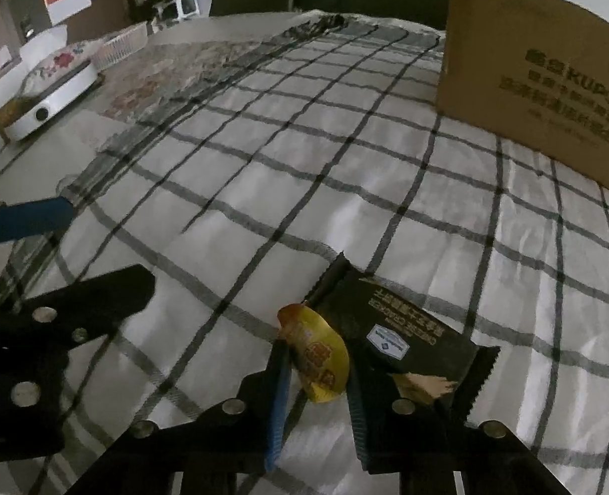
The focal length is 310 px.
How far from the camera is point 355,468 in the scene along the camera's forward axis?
0.330 feet

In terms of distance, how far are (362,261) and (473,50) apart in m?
0.20

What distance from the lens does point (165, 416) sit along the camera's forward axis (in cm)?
11.9

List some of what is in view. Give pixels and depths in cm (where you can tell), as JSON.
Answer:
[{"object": "flat black snack packet", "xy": [400, 326], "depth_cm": 12.8}, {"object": "cardboard box", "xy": [557, 71]}, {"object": "small yellow-orange snack packet", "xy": [319, 360], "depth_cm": 10.2}, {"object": "checked tablecloth", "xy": [362, 181], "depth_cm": 19.8}]

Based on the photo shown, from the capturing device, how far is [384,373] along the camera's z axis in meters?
0.09

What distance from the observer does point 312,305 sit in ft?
0.47

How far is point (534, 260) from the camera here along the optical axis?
14.9cm

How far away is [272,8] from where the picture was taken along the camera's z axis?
0.69 meters

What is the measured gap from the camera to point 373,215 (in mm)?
179

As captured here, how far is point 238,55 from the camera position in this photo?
0.41 m

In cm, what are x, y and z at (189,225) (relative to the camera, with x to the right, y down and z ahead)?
(-7.4, -1.5, 19.0)

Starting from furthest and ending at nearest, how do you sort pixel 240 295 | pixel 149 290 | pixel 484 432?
pixel 240 295 → pixel 149 290 → pixel 484 432

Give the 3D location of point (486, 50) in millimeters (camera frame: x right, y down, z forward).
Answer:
(139, -158, 174)

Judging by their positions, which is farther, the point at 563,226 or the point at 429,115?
the point at 429,115

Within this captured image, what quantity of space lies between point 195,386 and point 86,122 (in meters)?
0.46

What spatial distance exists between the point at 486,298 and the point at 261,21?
762mm

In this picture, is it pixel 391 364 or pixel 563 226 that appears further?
pixel 563 226

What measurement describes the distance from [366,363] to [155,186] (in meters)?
0.21
